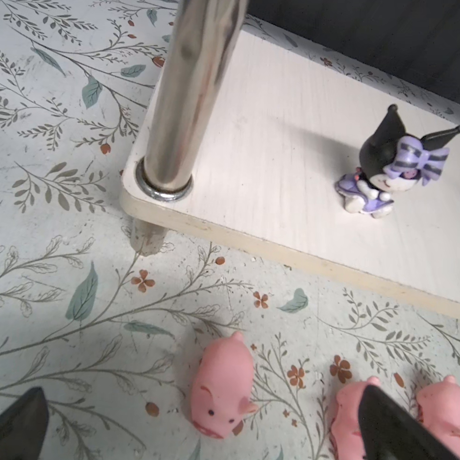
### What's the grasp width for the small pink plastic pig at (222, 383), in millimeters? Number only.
32

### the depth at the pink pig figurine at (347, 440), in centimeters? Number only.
17.6

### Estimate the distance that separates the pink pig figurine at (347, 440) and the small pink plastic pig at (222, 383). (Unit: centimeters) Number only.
8.0

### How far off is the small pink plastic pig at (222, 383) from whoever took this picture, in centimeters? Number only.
16.3

